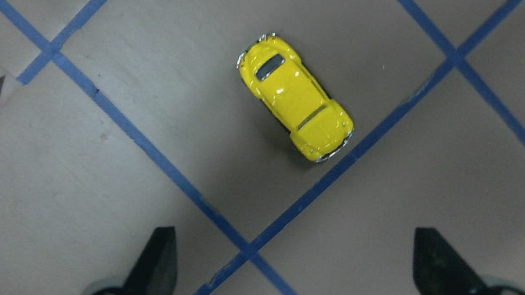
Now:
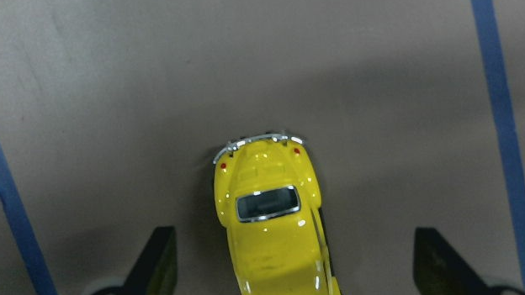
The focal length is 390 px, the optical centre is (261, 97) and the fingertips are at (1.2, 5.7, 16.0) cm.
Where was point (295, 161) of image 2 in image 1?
[275, 43]
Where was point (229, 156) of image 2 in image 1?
[243, 61]
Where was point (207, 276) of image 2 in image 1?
[263, 134]
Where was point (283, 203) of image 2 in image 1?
[276, 62]
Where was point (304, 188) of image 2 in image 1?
[284, 52]
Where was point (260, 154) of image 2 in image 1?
[256, 49]
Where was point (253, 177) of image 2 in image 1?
[257, 60]
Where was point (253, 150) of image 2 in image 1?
[252, 49]
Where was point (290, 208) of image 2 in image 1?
[280, 62]
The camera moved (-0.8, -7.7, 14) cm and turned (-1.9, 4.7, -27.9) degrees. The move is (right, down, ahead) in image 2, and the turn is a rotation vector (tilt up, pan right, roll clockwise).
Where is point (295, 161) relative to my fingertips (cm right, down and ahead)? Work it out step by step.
Match in image 1: (275, 43)
Lens distortion: small
With the camera's turn undone = (275, 43) rotated by (1.9, -4.7, 27.9) degrees = (271, 36)
Parallax in y = 36 − 161 = -125 px
Pixels from centre = 36 − 97 = -61 px
Depth = (focal length × move down − pixels from centre × move ahead) ÷ parallax = (390 × (-7.7) − (-61) × 14) ÷ (-125) = (-3003 − (-854)) ÷ (-125) = -2149 ÷ (-125) = 17.2 cm
Right of the camera = (x − centre x) × depth ÷ focal length = (295 − 261) × 17.2 ÷ 390 = 1.5 cm
Down from the camera = (y − centre y) × depth ÷ focal length = (161 − 97) × 17.2 ÷ 390 = 2.8 cm
Offset = (right, down, depth) − fingertips = (1.5, 2.8, 17.2) − (1.2, 5.7, 16.0) = (0.3, -2.9, 1.2) cm
Is that point where the fingertips would close? no
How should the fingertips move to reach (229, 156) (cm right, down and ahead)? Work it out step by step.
Match in image 1: (243, 61)
Lens distortion: small
With the camera's turn undone = (243, 61) rotated by (1.9, -4.7, 27.9) degrees = (234, 36)
Parallax in y = 36 − 156 = -120 px
Pixels from centre = 36 − 97 = -61 px
Depth = (focal length × move down − pixels from centre × move ahead) ÷ parallax = (390 × (-7.7) − (-61) × 14) ÷ (-120) = (-3003 − (-854)) ÷ (-120) = -2149 ÷ (-120) = 17.9 cm
Right of the camera = (x − centre x) × depth ÷ focal length = (229 − 261) × 17.9 ÷ 390 = -1.5 cm
Down from the camera = (y − centre y) × depth ÷ focal length = (156 − 97) × 17.9 ÷ 390 = 2.7 cm
Offset = (right, down, depth) − fingertips = (-1.5, 2.7, 17.9) − (1.2, 5.7, 16.0) = (-2.7, -3.0, 1.9) cm
Is that point where the fingertips would close? no
